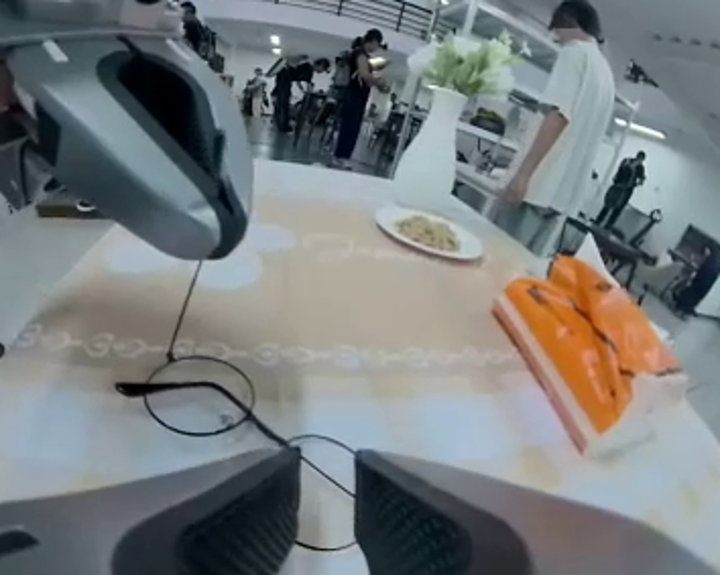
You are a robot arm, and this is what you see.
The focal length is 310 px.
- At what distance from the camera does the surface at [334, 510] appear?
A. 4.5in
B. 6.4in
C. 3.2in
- A
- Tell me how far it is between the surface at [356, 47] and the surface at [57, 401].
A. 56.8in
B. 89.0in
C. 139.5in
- C
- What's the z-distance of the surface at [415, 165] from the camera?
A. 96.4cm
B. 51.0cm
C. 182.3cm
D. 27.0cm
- B
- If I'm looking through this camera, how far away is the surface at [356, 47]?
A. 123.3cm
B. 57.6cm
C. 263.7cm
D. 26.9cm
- C
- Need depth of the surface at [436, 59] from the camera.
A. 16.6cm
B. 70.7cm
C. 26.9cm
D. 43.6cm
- D
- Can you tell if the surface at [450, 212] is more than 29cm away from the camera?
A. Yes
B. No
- A
